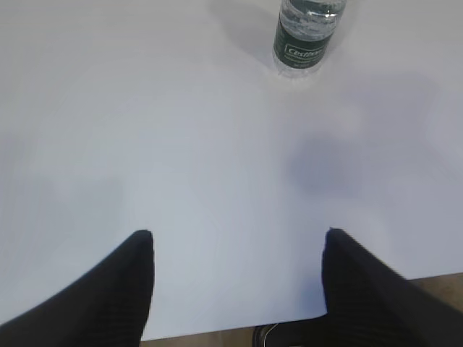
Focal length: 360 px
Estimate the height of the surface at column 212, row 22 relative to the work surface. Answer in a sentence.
The surface at column 212, row 22 is 0.0 cm above the work surface.
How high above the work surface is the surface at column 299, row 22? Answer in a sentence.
Relative to the work surface, the height of the surface at column 299, row 22 is 10.0 cm.
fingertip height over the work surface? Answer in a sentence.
The tool tip's height over the work surface is 26.0 cm.
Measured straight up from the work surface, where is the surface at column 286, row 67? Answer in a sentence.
Measured up from the work surface, the surface at column 286, row 67 is at 2.1 cm.
